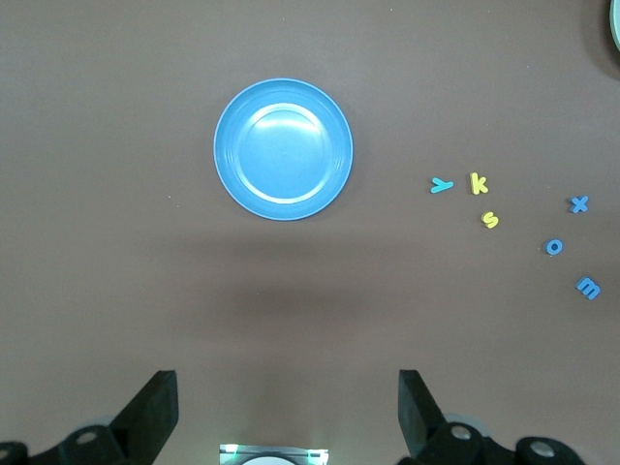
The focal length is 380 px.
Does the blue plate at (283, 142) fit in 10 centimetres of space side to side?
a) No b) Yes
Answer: a)
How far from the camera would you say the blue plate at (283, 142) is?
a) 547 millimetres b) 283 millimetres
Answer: a)
